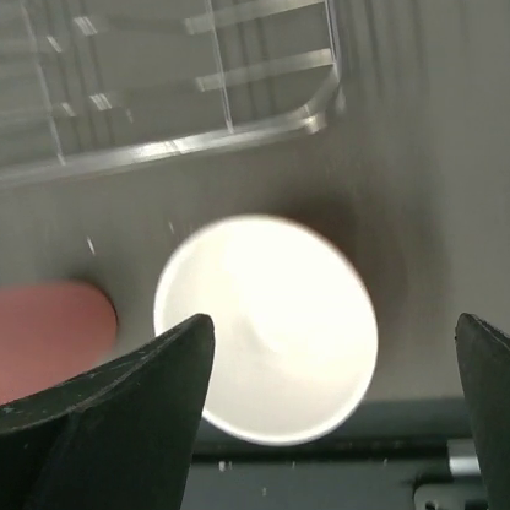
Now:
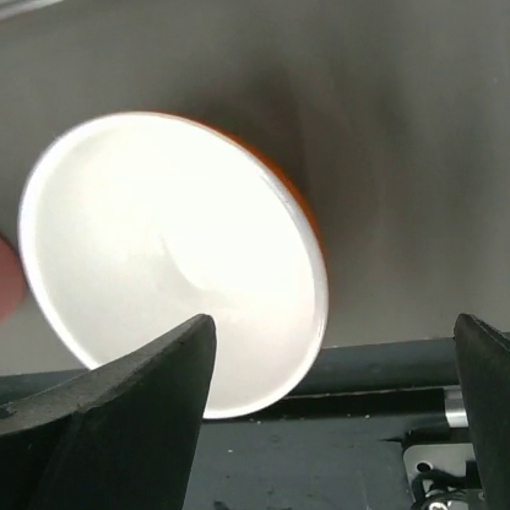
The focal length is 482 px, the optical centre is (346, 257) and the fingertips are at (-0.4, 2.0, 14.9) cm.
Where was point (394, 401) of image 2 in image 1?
[406, 450]
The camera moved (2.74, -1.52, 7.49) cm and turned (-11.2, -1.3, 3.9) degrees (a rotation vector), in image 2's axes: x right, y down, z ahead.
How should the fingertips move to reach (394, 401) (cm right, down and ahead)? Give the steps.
Match in image 1: (406, 450)
Lens distortion: small
With the camera's turn undone = (406, 450) rotated by (11.2, 1.3, -3.9) degrees = (423, 343)
Shift in y = 343 - 401 = -58 px
Pixels from centre = 343 - 257 = 86 px
Depth = (focal length * move down - pixels from centre * move ahead) / shift = (482 * (-1.52) - 86 * 7.49) / (-58) = (-732.64 - 644.14) / (-58) = -1376.78 / (-58) = 23.7 cm
Right of the camera = (x - centre x) * depth / focal length = (394 - 346) * 23.7 / 482 = 2.4 cm
Down from the camera = (y - centre y) * depth / focal length = (401 - 257) * 23.7 / 482 = 7.1 cm
Offset = (right, down, depth) - fingertips = (2.4, 7.1, 23.7) - (-0.4, 2.0, 14.9) = (2.8, 5.1, 8.8) cm
If I closed now, would that point be between the fingertips? no
